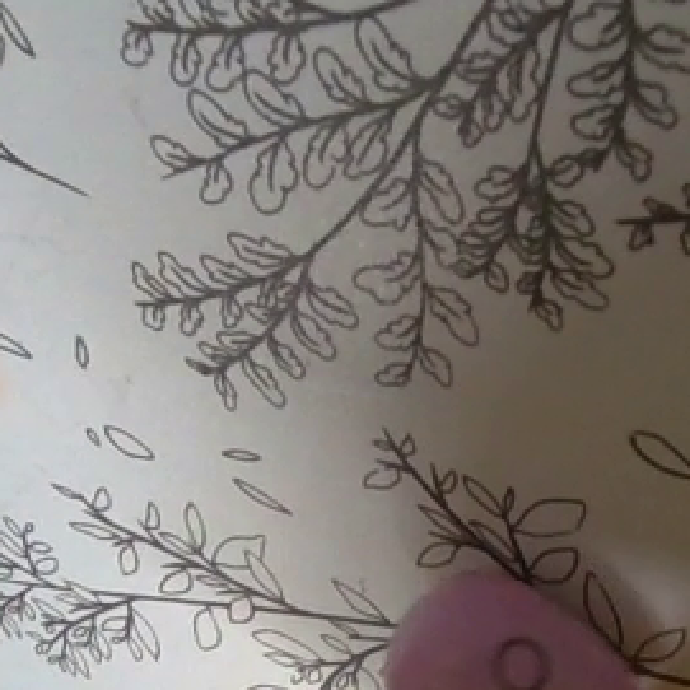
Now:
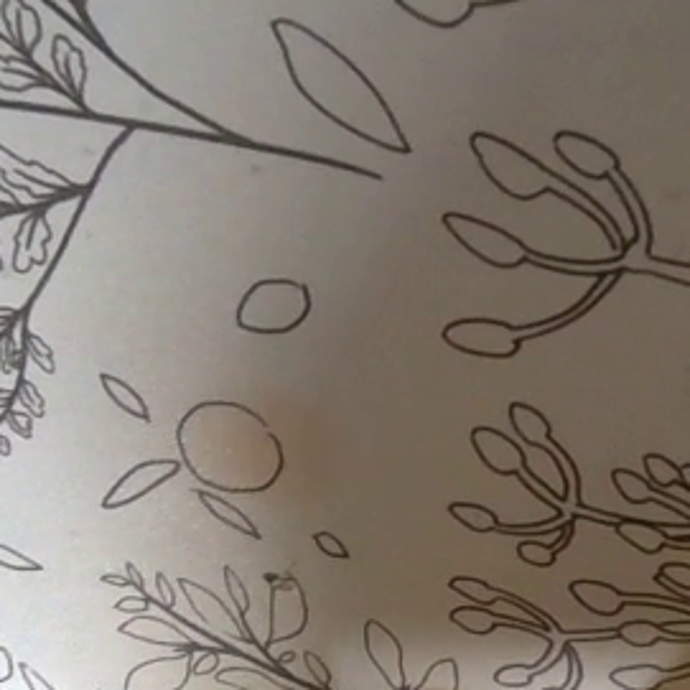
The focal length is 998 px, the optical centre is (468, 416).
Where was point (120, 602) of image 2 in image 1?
out of view
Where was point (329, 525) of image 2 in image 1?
out of view
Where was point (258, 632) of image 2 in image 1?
out of view
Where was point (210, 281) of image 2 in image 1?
out of view
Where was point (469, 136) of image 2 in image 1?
out of view
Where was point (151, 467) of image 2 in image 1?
out of view
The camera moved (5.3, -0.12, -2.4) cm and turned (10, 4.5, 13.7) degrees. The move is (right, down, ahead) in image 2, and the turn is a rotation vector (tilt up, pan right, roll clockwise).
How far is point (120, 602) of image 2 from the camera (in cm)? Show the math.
In image 1: out of view, so can't triangulate
Depth by eye ≈ 9.3 cm
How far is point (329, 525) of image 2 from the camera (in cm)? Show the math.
In image 1: out of view, so can't triangulate
Depth by eye ≈ 8.4 cm
